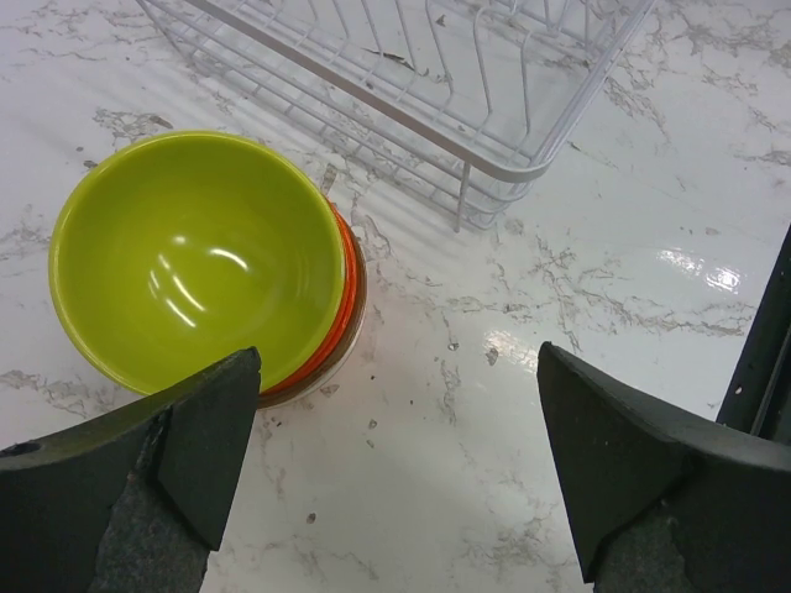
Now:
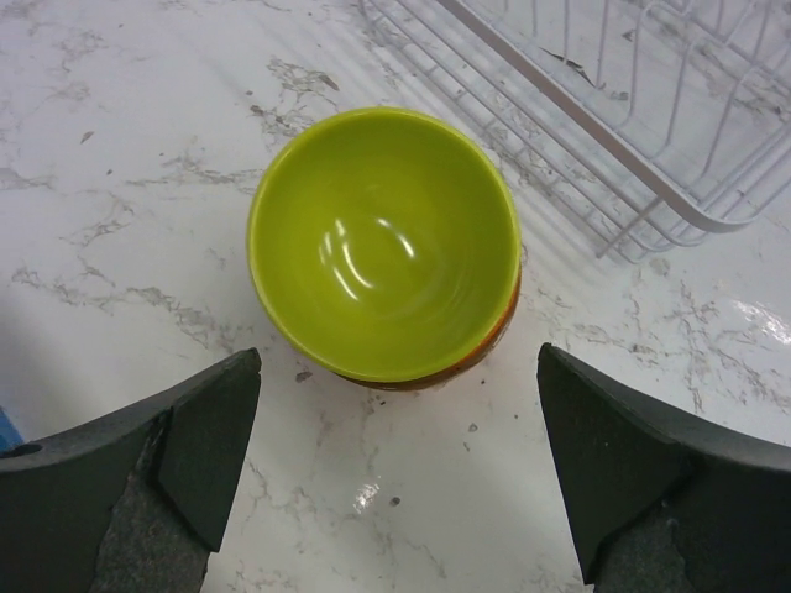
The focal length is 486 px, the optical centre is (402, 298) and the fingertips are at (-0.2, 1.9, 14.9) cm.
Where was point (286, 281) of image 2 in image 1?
[116, 327]
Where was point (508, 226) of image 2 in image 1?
[324, 221]
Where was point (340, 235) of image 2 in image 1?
[166, 267]
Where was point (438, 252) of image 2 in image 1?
[272, 261]
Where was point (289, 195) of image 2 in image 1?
[96, 239]
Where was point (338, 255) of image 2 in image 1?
[169, 286]
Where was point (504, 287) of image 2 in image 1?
[335, 278]
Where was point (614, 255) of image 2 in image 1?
[467, 225]
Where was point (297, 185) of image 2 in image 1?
[103, 227]
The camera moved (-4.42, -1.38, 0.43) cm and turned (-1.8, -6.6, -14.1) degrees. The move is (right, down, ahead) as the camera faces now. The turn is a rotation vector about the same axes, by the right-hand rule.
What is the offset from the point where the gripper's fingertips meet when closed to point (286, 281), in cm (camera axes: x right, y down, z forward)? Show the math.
Same point in image 1: (116, 327)
Lens distortion: small
Without the rotation = (116, 327) rotated by (1.8, 6.6, 14.1) degrees = (189, 251)
Disparity in x = 189 - 286 = -97 px
Pixels from centre = 189 - 402 = -213 px
Depth = (focal length * move right - pixels from centre * move ahead) / disparity = (486 * (-4.42) - (-213) * 0.43) / (-97) = (-2148.12 - (-91.59)) / (-97) = -2056.53 / (-97) = 21.2 cm
Right of the camera = (x - centre x) * depth / focal length = (286 - 402) * 21.2 / 486 = -5.1 cm
Down from the camera = (y - centre y) * depth / focal length = (281 - 298) * 21.2 / 486 = -0.7 cm
Offset = (right, down, depth) - fingertips = (-5.1, -0.7, 21.2) - (-0.2, 1.9, 14.9) = (-4.9, -2.6, 6.3) cm
Is that point where the fingertips would close? no
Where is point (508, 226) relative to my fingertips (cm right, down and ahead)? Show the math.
Same point in image 1: (324, 221)
Lens distortion: small
Without the rotation = (324, 221) rotated by (1.8, 6.6, 14.1) degrees = (403, 196)
Disparity in x = 403 - 508 = -105 px
Pixels from centre = 403 - 402 = 1 px
Depth = (focal length * move right - pixels from centre * move ahead) / disparity = (486 * (-4.42) - 1 * 0.43) / (-105) = (-2148.12 - 0.43) / (-105) = -2148.55 / (-105) = 20.5 cm
Right of the camera = (x - centre x) * depth / focal length = (508 - 402) * 20.5 / 486 = 4.5 cm
Down from the camera = (y - centre y) * depth / focal length = (226 - 298) * 20.5 / 486 = -3.0 cm
Offset = (right, down, depth) - fingertips = (4.5, -3.0, 20.5) - (-0.2, 1.9, 14.9) = (4.7, -4.9, 5.6) cm
Is that point where the fingertips would close? no
